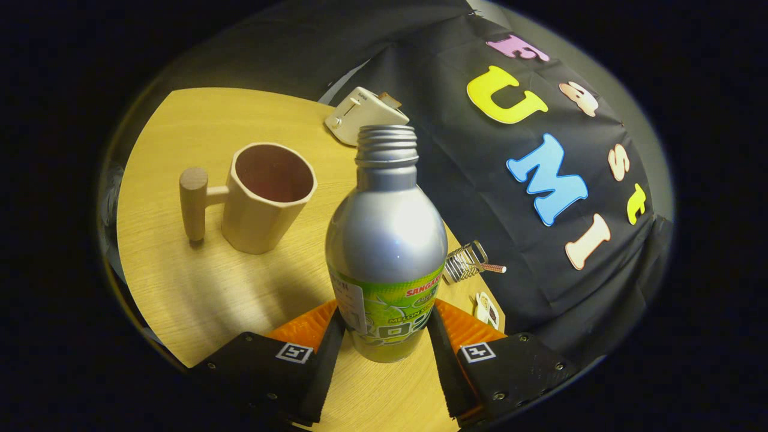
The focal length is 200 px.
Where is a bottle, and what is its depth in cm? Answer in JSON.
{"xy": [387, 240], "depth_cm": 7.7}
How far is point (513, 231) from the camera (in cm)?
65.2
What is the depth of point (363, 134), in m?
0.078
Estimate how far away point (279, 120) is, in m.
0.396
